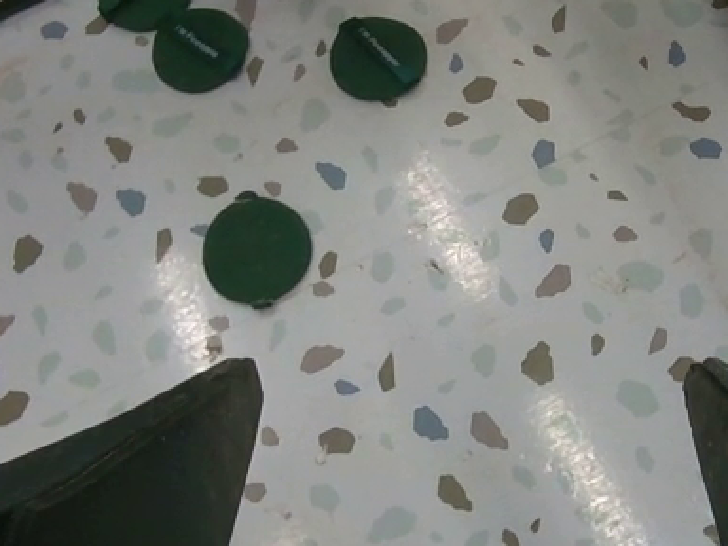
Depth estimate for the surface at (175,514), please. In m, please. 0.115 m
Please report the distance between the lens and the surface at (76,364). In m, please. 0.375 m
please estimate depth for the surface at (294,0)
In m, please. 0.426 m
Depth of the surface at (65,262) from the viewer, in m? 0.394 m
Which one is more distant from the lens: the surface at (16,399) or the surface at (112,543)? the surface at (16,399)
